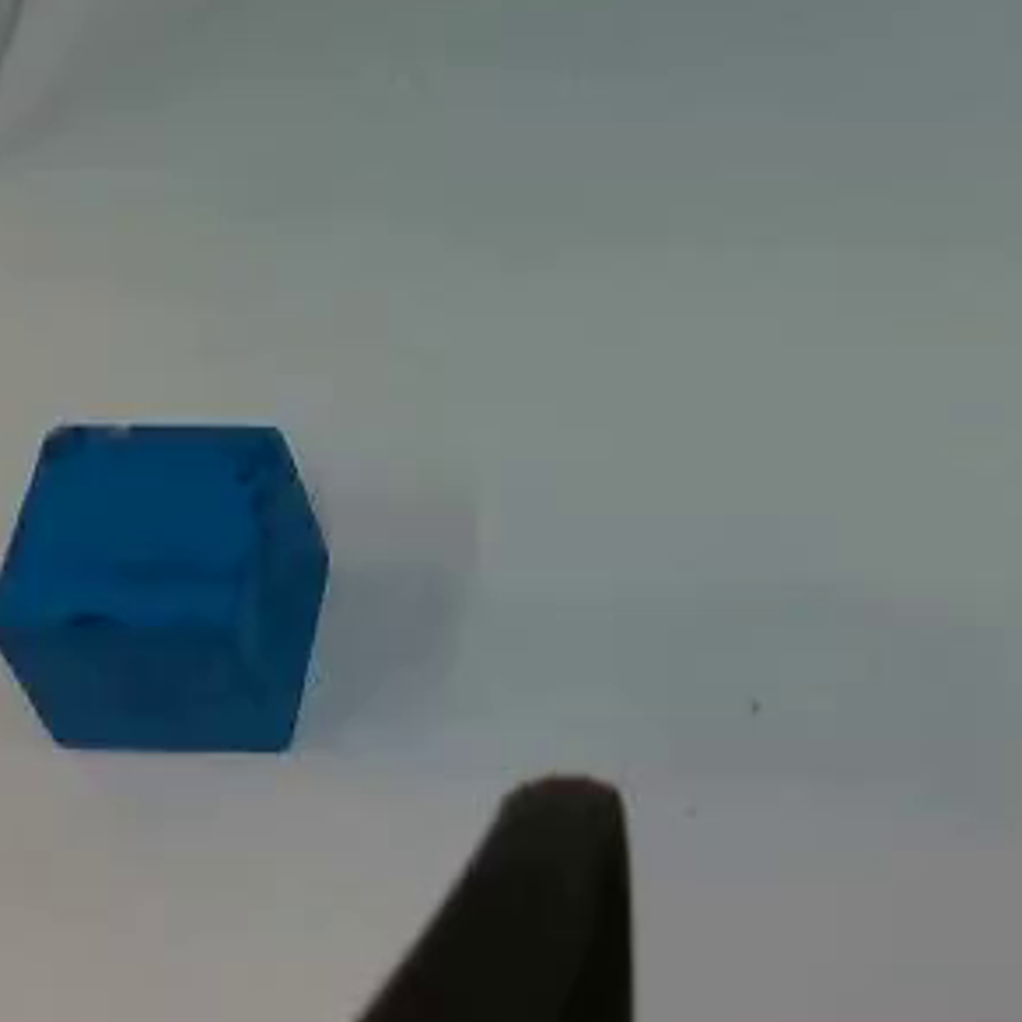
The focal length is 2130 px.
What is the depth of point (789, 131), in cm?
56.4
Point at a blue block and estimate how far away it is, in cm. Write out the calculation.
Position in the image: (159, 586)
Edge pixels: (157, 425), (157, 750)
Size in the image = 750 − 425 = 325 px
True size ≈ 6.8 cm
Depth = focal length × true size / size in the image = 2130 × 6.8 / 325 = 44.6 cm
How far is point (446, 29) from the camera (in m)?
0.599
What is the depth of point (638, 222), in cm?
54.5
